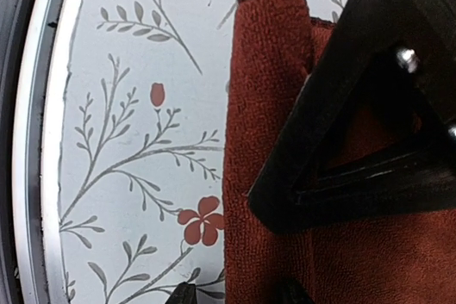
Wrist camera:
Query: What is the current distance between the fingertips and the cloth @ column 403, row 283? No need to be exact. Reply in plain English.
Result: The distance from the fingertips to the cloth @ column 403, row 283 is 7 cm.
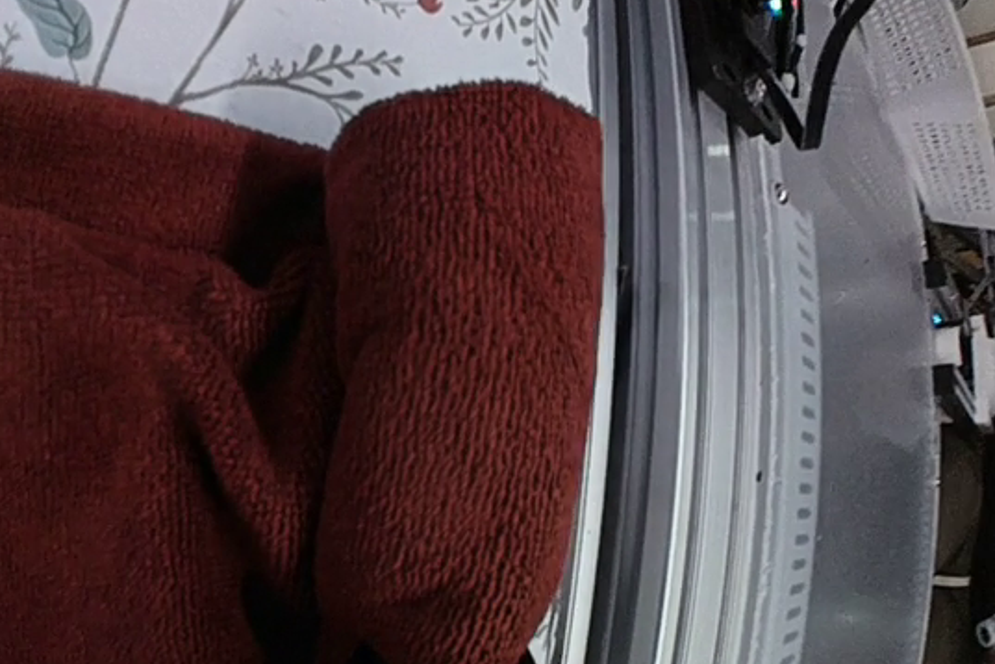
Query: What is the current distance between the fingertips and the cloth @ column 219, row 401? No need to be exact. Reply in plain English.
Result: The distance from the fingertips to the cloth @ column 219, row 401 is 5 cm.
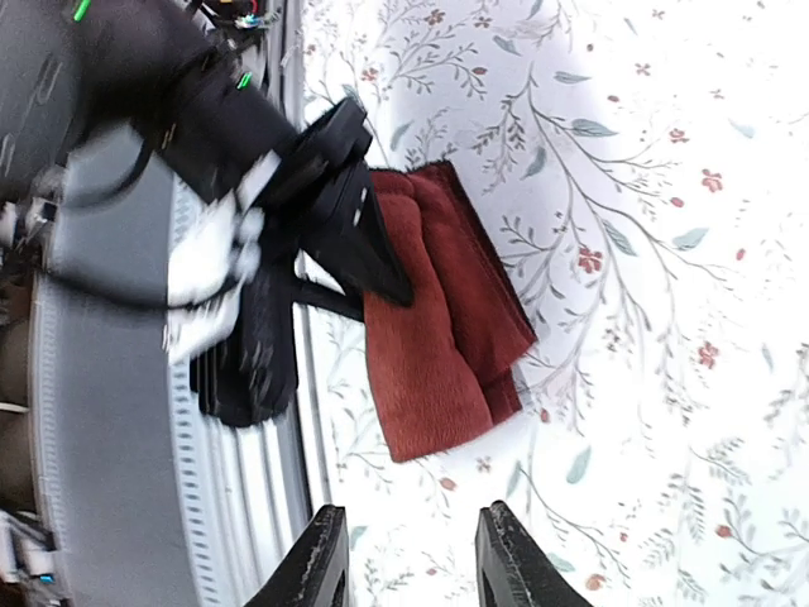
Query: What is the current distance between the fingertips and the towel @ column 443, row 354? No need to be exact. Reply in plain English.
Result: The distance from the fingertips to the towel @ column 443, row 354 is 13 cm.
